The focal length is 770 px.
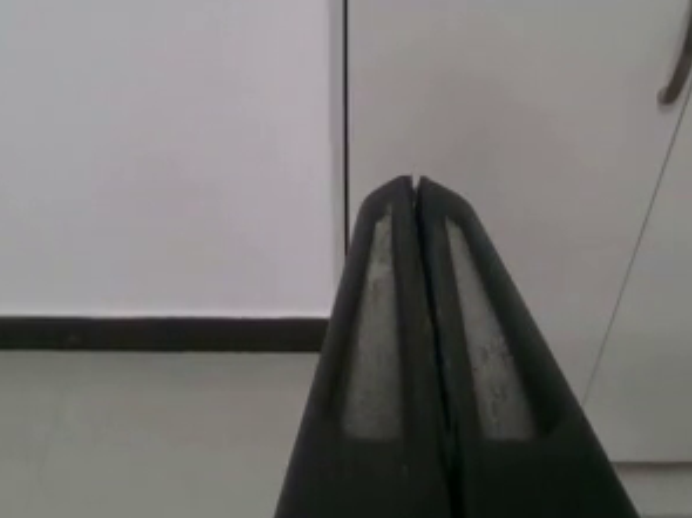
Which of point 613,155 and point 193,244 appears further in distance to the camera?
point 193,244

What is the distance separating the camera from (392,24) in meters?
0.52

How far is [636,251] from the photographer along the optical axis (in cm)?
69.1

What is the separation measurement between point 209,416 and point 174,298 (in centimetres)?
18.0

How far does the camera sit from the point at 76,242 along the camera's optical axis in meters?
1.07

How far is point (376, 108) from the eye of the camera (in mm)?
564

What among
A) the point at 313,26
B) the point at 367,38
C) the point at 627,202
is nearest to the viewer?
the point at 367,38

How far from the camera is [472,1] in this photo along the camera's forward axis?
511 millimetres

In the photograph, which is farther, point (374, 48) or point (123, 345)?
point (123, 345)

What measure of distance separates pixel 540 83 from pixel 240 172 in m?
0.51

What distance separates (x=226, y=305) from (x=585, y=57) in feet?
2.42

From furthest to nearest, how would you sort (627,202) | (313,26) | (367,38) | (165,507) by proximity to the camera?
1. (165,507)
2. (313,26)
3. (627,202)
4. (367,38)

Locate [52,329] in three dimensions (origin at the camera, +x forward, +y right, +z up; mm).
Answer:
(1178, -447, -106)

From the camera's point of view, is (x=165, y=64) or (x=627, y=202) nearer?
(x=627, y=202)

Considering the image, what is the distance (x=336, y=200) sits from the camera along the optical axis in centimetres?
60.6

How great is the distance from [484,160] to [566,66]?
0.316 ft

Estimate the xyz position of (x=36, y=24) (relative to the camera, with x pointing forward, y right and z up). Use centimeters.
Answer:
(84.4, -34.3, 26.0)

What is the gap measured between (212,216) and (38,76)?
0.915ft

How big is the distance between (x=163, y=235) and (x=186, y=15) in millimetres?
335

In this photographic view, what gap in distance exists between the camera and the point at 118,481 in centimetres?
107.1

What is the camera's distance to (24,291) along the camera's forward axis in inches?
44.75

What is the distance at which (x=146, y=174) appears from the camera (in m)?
0.99

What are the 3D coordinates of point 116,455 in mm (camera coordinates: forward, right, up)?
(1096, -325, -277)
